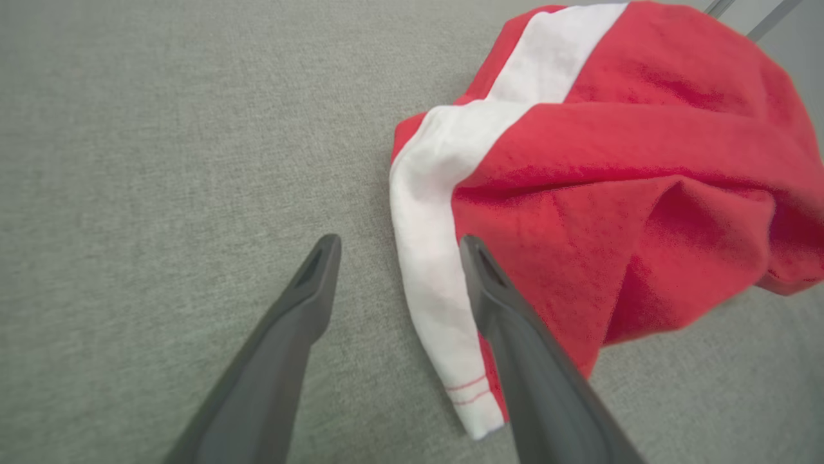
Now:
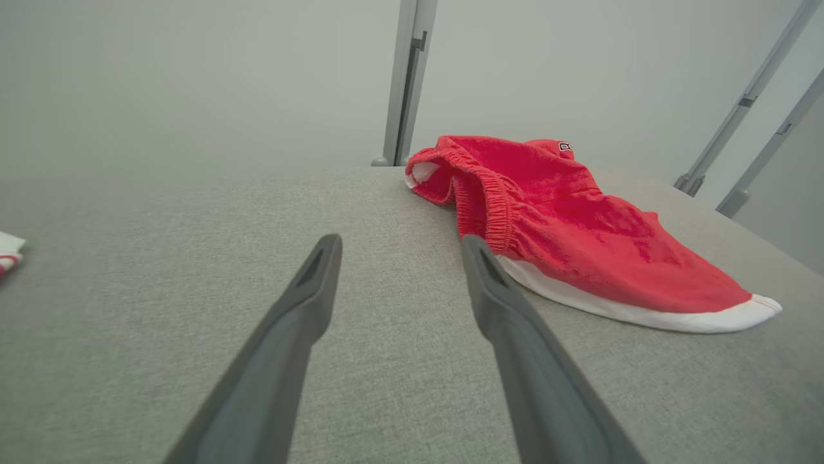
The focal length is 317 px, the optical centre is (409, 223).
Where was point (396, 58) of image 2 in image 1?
out of view
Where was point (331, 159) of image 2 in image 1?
out of view
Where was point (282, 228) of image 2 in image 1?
[93, 78]
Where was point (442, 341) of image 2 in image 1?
[354, 265]
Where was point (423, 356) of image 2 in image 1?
hidden
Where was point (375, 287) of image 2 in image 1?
[247, 178]
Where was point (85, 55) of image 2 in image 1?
out of view
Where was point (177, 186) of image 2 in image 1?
out of view
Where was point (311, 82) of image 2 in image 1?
out of view
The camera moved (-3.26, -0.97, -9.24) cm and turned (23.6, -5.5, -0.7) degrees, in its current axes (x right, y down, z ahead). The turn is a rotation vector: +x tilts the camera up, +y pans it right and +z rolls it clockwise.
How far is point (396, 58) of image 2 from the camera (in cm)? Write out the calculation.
In image 1: out of view, so can't triangulate
Depth by eye: about 60.1 cm
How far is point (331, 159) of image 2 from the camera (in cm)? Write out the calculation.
In image 1: out of view, so can't triangulate
Depth by eye: about 68.1 cm
